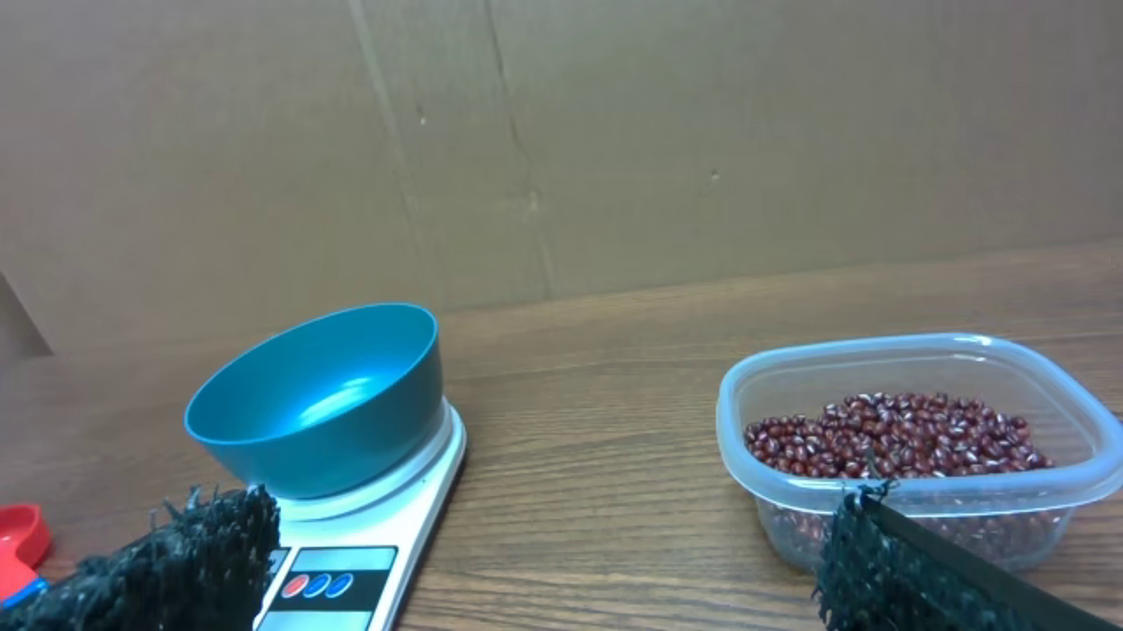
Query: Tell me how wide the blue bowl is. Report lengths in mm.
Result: 138
